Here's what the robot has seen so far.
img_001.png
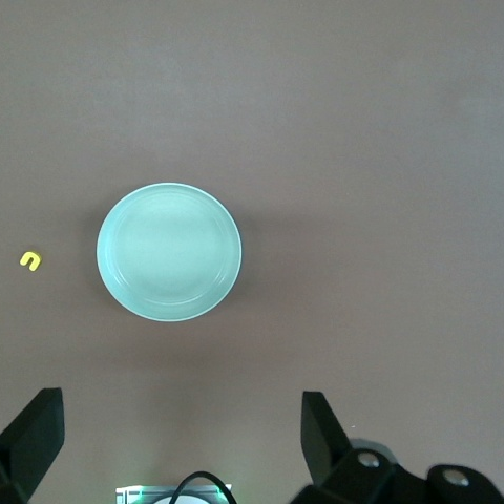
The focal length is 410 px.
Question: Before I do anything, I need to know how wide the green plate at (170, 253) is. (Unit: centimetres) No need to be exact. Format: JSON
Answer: {"estimate_cm": 20}

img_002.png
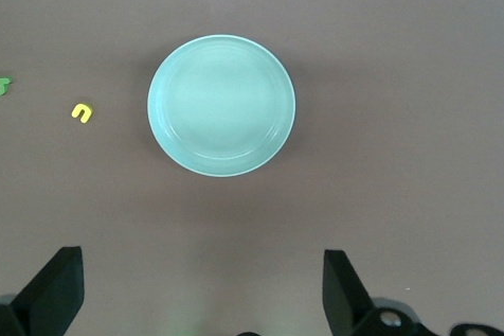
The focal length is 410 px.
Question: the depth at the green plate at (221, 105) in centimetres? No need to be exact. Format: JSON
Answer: {"estimate_cm": 57}

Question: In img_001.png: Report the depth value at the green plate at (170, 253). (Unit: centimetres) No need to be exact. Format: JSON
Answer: {"estimate_cm": 58}

